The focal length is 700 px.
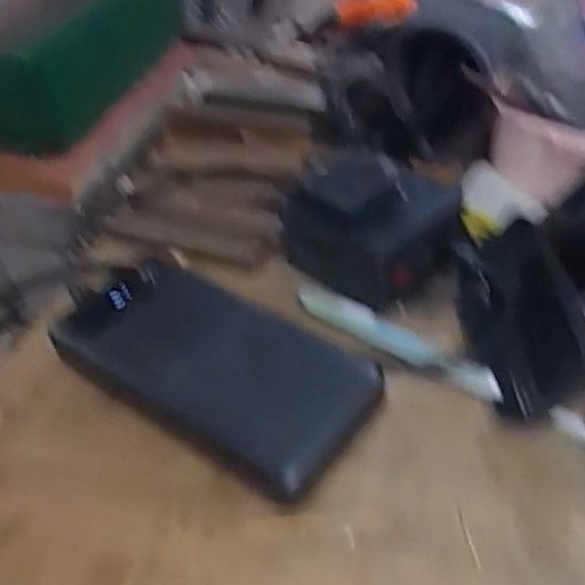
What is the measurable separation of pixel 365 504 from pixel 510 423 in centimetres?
7.7

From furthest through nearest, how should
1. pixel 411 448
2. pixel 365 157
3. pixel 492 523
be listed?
pixel 365 157
pixel 411 448
pixel 492 523

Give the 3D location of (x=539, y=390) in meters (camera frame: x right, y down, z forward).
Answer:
(0.114, 0.046, 0.312)

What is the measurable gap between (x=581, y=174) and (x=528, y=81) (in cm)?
6.9

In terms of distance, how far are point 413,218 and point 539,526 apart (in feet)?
0.516

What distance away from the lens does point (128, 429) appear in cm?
33.5

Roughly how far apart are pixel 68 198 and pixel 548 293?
1.224ft

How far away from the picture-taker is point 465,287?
1.178 feet

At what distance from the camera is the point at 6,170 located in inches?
23.02

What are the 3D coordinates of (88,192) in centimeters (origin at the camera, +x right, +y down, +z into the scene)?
(-15.4, -7.6, 55.9)

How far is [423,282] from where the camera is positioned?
1.175 ft

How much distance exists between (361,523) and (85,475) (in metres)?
0.125

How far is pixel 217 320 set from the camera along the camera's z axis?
34.7 cm

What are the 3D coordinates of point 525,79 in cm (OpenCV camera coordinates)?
(13.5, -12.4, 39.7)

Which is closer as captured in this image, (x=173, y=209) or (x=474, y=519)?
(x=474, y=519)

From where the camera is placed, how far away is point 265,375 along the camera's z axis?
31.3 cm

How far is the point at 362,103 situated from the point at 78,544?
0.322 meters

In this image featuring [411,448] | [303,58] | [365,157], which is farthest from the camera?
[303,58]

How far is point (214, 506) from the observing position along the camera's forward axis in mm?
296

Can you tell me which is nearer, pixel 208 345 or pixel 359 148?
pixel 208 345

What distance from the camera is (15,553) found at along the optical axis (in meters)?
0.292

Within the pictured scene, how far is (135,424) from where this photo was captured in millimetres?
336

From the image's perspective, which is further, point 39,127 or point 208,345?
point 39,127
